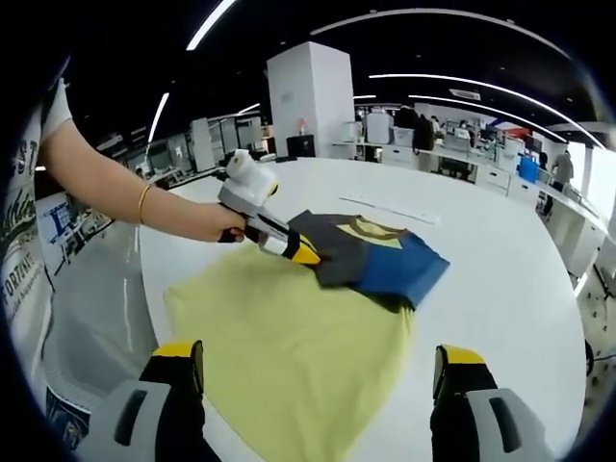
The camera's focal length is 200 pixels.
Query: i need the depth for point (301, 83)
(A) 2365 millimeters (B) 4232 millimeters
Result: A
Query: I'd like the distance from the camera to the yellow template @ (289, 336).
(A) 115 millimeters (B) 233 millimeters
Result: B
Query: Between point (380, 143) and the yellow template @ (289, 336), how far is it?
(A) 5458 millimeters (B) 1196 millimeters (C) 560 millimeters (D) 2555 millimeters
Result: D
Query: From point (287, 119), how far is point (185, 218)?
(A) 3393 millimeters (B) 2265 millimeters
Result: A
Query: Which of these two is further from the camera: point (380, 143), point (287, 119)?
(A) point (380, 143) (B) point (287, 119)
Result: B
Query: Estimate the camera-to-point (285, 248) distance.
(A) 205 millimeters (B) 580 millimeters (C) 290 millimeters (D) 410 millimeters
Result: C
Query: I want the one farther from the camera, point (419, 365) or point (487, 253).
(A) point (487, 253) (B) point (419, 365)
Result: A
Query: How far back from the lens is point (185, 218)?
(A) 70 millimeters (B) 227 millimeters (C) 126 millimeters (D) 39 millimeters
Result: B
